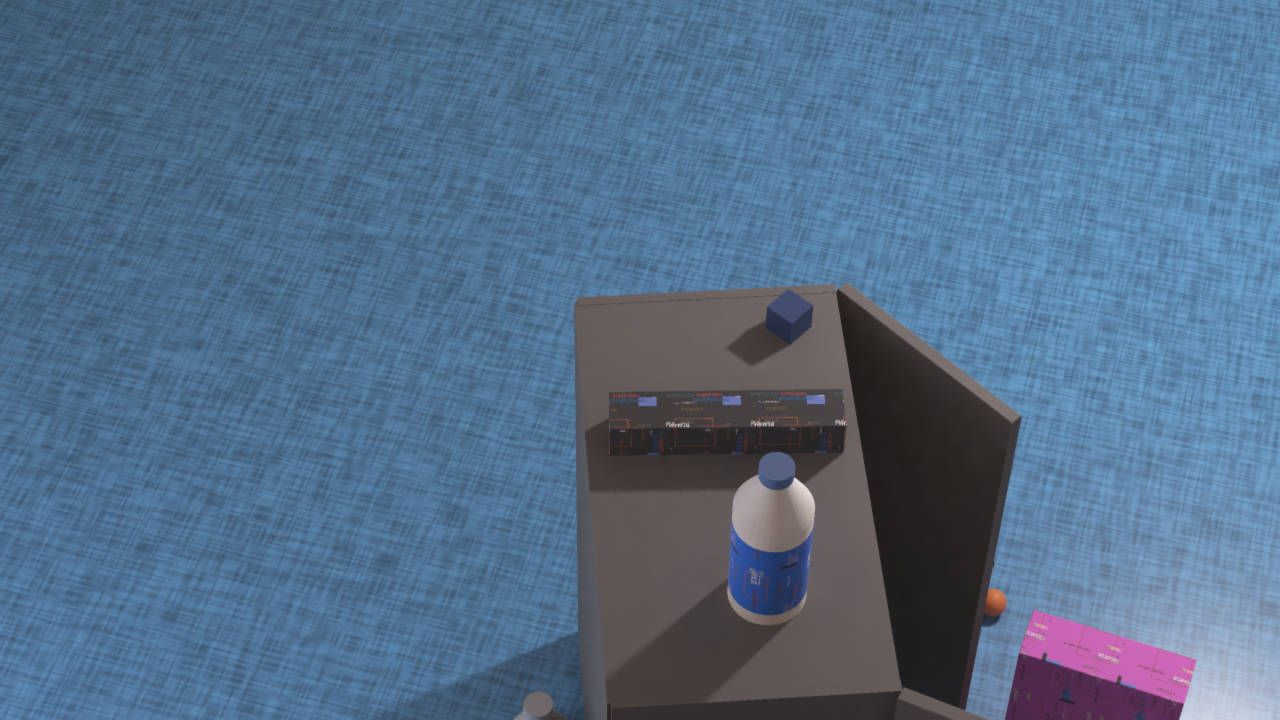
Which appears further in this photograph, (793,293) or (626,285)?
(626,285)

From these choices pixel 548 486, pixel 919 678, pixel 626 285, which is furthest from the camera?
pixel 626 285

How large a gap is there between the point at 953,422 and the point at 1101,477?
647 mm

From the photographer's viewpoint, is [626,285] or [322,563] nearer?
[322,563]

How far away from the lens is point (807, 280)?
3.340m

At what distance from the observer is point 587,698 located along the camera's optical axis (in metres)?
2.794

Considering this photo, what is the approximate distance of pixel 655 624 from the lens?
233.2cm

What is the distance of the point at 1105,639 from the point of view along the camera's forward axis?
8.948 feet

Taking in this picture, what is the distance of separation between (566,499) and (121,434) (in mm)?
534

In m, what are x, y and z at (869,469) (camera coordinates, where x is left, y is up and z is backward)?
(-0.232, -0.111, -2.721)

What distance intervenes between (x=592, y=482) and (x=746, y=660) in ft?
0.764

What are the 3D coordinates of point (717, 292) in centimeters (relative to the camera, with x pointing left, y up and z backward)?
(-7.4, 6.5, -257.6)

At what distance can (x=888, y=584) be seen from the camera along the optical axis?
2820mm

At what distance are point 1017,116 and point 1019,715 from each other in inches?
39.73

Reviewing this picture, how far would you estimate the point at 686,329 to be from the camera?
254.7 cm

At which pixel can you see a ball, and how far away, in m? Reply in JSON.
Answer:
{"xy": [995, 603], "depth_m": 2.999}

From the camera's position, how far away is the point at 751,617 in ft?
7.641

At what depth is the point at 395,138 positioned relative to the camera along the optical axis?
3.490 m

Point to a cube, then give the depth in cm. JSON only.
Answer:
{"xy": [789, 316], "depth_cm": 251.8}
